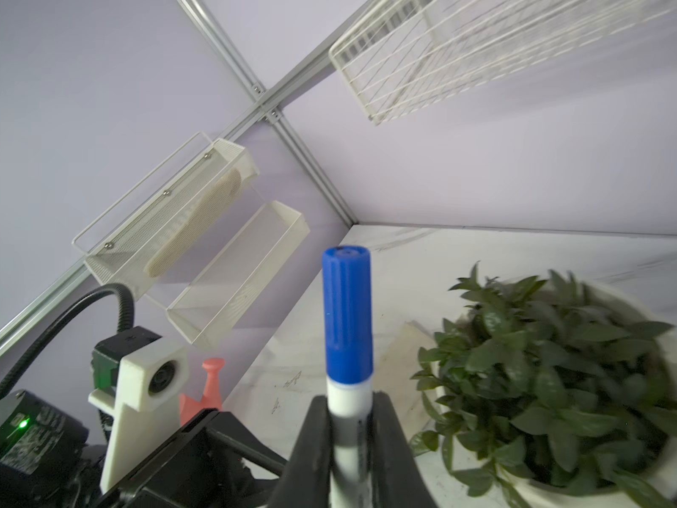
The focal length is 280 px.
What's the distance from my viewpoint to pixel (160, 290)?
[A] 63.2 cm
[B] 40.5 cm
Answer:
[A] 63.2 cm
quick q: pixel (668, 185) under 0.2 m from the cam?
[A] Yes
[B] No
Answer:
[B] No
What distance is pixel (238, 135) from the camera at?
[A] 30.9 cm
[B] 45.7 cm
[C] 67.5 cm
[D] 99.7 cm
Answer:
[C] 67.5 cm
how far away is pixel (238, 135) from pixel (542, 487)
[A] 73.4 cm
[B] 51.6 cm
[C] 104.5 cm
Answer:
[A] 73.4 cm
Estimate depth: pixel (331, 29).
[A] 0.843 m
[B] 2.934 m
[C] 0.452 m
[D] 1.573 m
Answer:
[C] 0.452 m
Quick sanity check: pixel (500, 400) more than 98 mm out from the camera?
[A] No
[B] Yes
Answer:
[B] Yes
